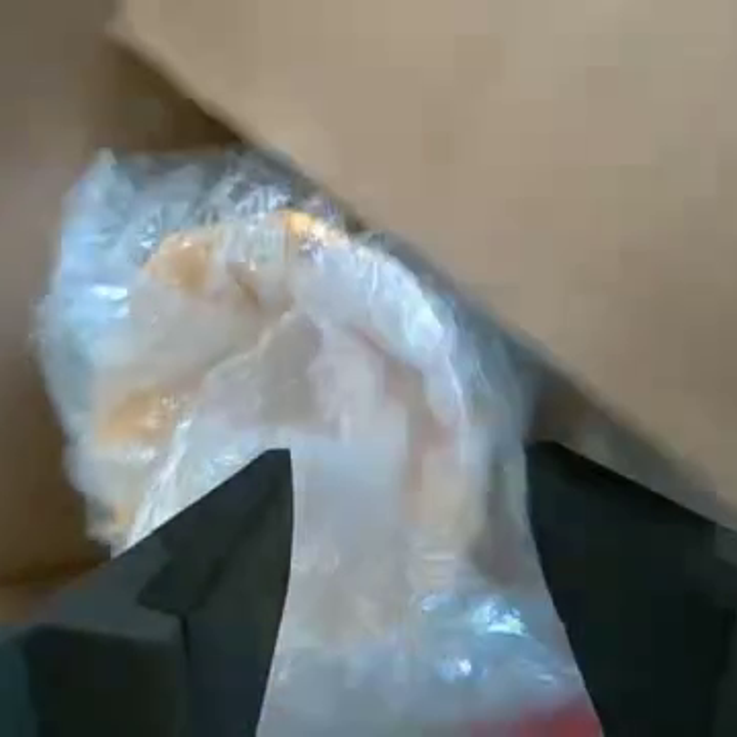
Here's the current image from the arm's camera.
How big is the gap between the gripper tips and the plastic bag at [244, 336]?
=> ~41 mm.
